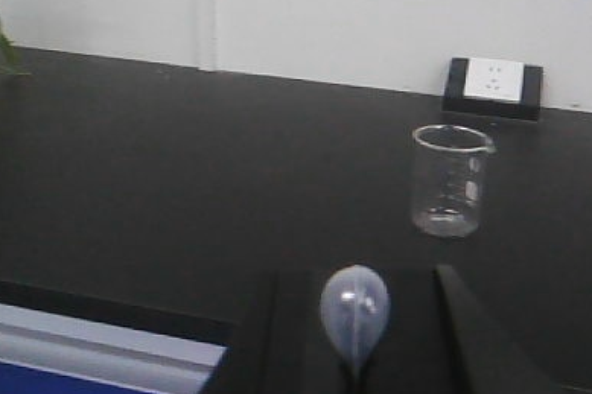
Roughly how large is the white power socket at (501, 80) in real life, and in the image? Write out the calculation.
True size ≈ 8.7 cm
Opposite edges: (466, 77), (522, 82)
Apparent size = √((522 - 466)² + (82 - 77)²) = 56 px
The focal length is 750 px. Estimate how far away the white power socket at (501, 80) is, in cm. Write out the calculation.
Distance = focal length · true size / apparent size = 750 · 8.7 / 56 = 116.5 cm
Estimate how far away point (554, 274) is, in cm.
69.9
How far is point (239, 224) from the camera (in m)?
0.767
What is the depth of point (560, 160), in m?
0.993
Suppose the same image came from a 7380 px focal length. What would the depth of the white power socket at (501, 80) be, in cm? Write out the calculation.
Distance = focal length · true size / apparent size = 7380 · 8.7 / 56 = 1146.5 cm
